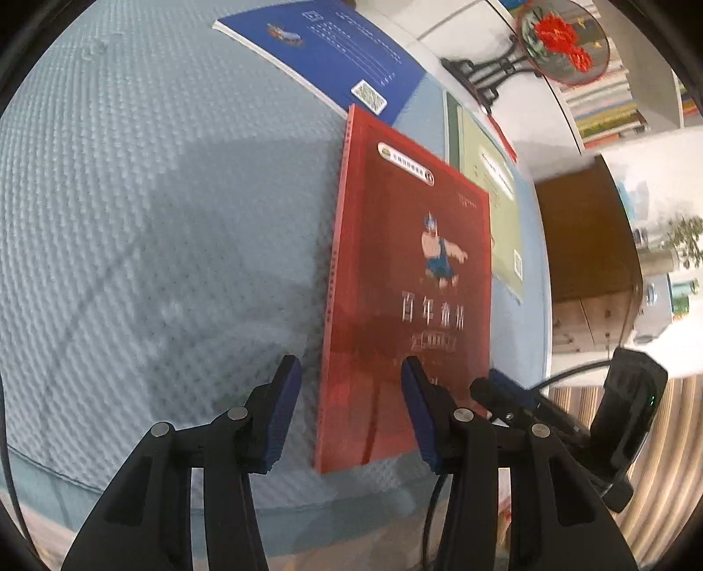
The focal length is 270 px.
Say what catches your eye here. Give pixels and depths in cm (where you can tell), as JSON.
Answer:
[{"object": "wooden cabinet", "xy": [585, 232]}, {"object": "red book", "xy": [409, 285], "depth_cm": 15.8}, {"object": "light blue mat", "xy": [153, 220], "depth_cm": 8.6}, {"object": "blue book", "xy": [334, 58]}, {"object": "green book", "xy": [496, 206], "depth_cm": 28.1}]

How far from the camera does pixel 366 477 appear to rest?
129mm

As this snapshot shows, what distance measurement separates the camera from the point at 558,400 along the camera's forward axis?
1240 mm

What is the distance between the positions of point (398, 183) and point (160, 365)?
0.547 ft

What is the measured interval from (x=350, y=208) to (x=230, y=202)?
0.06 m

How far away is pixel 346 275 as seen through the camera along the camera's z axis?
0.441 feet

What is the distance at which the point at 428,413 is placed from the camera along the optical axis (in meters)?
0.08

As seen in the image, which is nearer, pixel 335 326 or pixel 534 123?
pixel 335 326

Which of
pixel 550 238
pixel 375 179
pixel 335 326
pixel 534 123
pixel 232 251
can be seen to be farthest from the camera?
pixel 550 238

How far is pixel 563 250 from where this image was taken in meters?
0.50

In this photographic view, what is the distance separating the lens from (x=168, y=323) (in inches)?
3.43

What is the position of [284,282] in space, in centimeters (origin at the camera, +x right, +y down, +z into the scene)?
(-2.9, -0.5, 11.8)

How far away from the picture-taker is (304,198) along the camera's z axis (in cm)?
13.0

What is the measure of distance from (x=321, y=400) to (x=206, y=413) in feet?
0.18

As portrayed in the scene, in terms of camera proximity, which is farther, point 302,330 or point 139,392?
point 302,330

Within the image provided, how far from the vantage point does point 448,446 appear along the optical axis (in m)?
0.06

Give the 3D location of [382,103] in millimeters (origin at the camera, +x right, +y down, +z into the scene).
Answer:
(27, -154, 179)

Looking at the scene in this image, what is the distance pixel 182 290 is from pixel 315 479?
10.8cm
